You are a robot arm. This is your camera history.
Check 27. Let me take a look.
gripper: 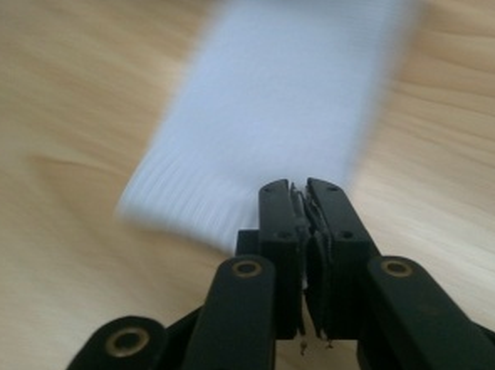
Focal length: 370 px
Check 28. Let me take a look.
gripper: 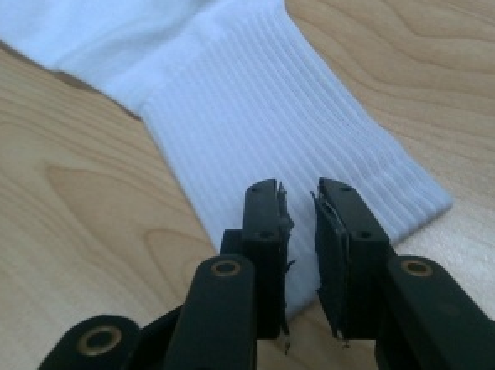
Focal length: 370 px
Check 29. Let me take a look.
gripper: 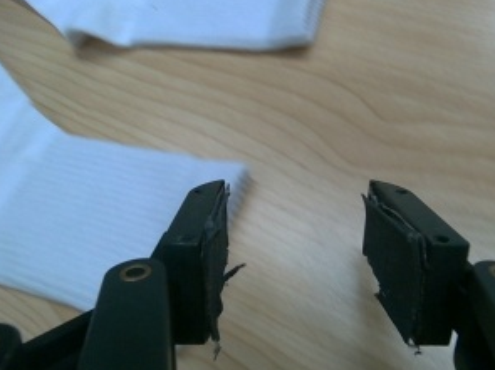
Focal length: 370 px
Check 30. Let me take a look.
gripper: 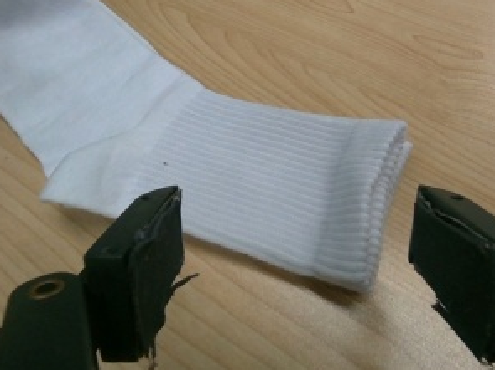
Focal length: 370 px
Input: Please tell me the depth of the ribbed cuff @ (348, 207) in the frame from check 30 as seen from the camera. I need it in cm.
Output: Approximately 13.0 centimeters.
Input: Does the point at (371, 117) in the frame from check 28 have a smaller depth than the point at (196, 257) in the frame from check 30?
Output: Yes.
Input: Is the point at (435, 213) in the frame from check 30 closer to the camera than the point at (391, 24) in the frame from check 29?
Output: Yes.
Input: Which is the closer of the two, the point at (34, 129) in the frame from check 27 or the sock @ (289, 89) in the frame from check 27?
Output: The sock @ (289, 89) in the frame from check 27.
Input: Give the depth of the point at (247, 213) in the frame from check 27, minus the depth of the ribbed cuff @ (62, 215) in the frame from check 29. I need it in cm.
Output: -6.0 centimeters.
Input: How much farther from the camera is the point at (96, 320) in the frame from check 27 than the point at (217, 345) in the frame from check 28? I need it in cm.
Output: 7.4 centimeters.
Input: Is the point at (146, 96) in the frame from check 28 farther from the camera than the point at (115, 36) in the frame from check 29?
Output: No.
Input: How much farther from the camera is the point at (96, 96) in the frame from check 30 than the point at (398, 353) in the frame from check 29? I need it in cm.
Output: 7.9 centimeters.
